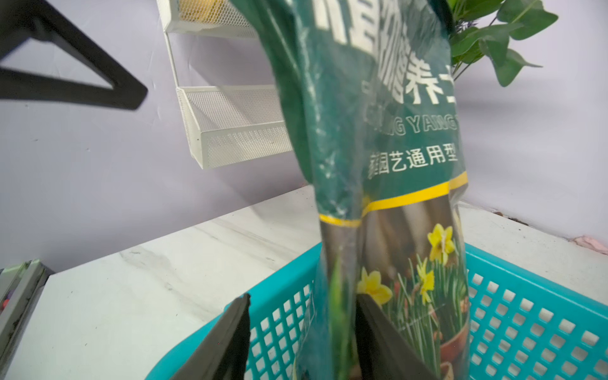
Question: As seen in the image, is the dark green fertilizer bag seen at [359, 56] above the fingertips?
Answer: Yes.

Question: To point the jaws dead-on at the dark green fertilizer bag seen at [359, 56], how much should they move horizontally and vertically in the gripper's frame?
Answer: 0.7 in to the right, 3.6 in up.

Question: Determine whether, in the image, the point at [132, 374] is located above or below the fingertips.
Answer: Below.

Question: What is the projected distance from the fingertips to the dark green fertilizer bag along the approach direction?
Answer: Around 0.6 in.

